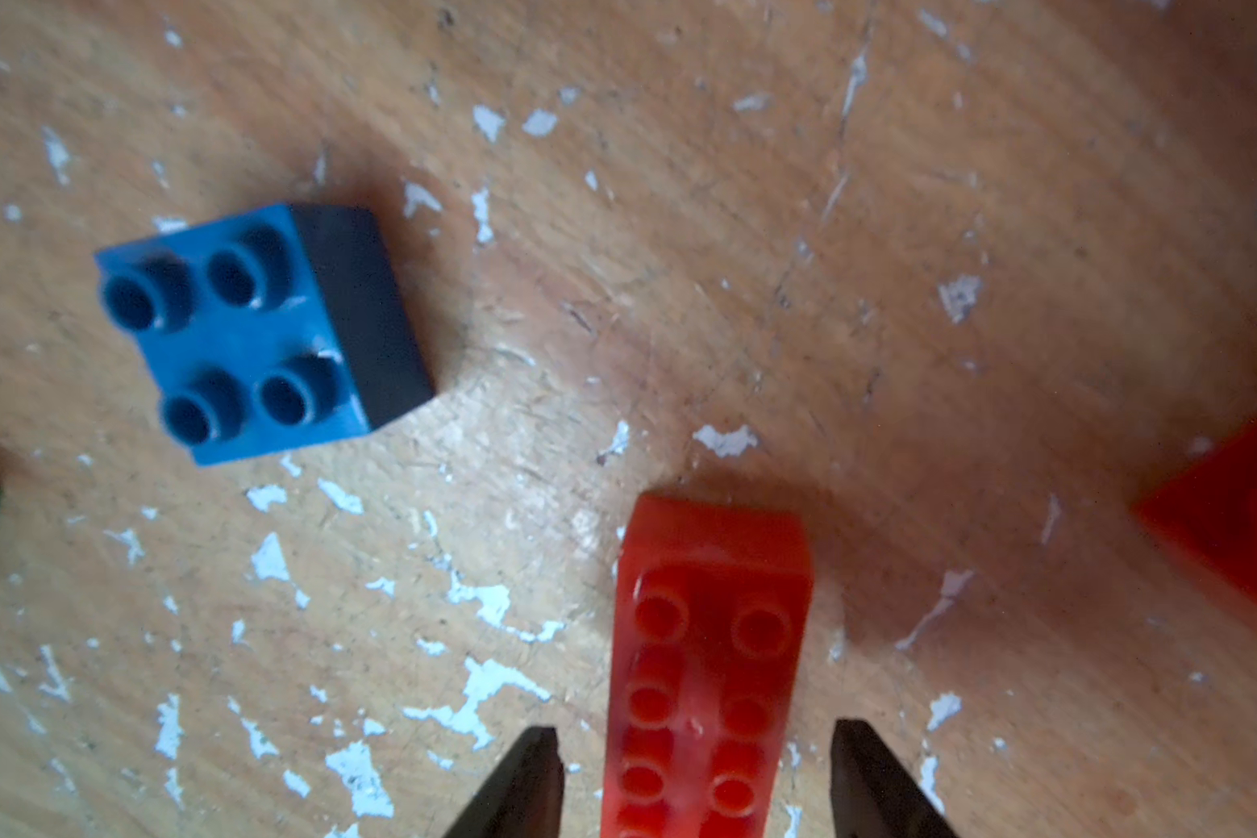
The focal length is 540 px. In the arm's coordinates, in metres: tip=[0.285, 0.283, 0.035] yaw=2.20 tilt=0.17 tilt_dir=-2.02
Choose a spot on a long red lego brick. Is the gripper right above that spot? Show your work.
Long red lego brick: at (710, 685)
Where the gripper would land: (699, 754)
Error right in the picture ≈ 0.002 m
Error up in the picture ≈ 0.016 m
Picture right, in the arm's axes = (cos(yaw), sin(yaw)) = (cos(2.20), sin(2.20)) = (-0.589, 0.808)
Picture up, in the arm's axes = (-sin(yaw), cos(yaw)) = (-0.808, -0.589)
Move = error right × picture right + error up × picture up = 0.002 × (-0.589, 0.808) + 0.016 × (-0.808, -0.589) = (-0.014, -0.008) m
Target = tip + move = (0.285, 0.283) + (-0.014, -0.008) = (0.271, 0.275) m
Distance to move = √((-0.014)² + (-0.008)²) = 0.016 m
Lined up (within 0.02 m)? 0.016 < 0.02, so yes
